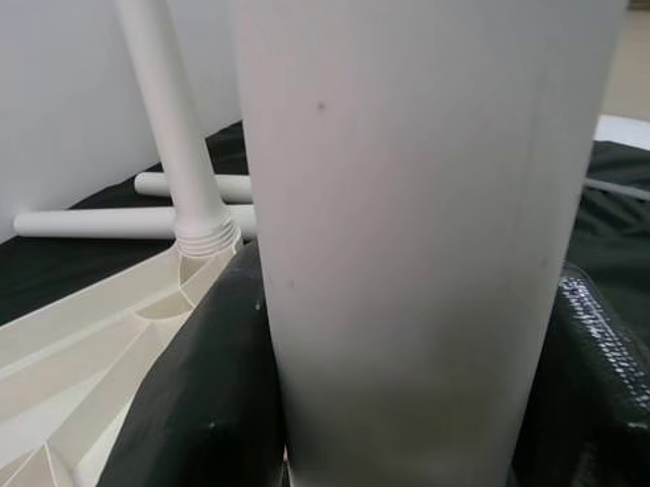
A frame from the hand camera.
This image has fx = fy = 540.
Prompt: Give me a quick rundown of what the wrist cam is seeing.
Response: A wide white piece fills the middle of the view, held between two dark gripper fingers. On the left, a white post stands on an off-white ribbed panel, with more white tubes lying behind it. The surface underneath is covered in something black, with a pale wall at the back left.

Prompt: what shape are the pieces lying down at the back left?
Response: Long, round tubes

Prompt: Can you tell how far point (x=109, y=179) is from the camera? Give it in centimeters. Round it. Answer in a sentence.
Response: It's 66 centimeters away.

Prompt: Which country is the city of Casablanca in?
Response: Casablanca is in Morocco.

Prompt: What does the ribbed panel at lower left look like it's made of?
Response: Molded plastic

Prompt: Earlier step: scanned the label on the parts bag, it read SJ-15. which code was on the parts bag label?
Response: SJ-15

